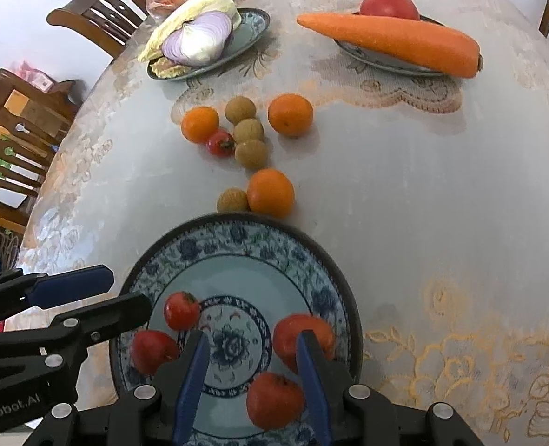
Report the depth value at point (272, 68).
281 millimeters
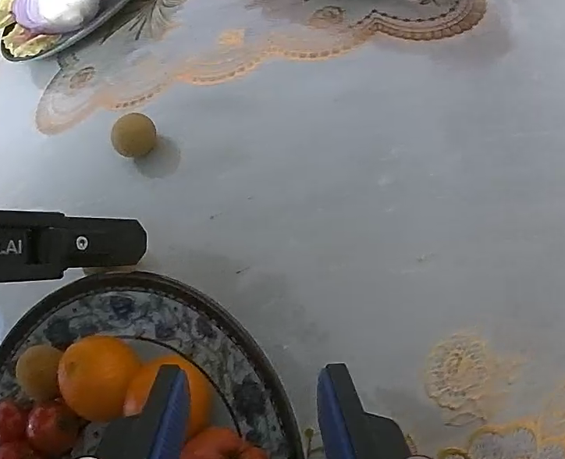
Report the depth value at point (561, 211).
168 millimeters
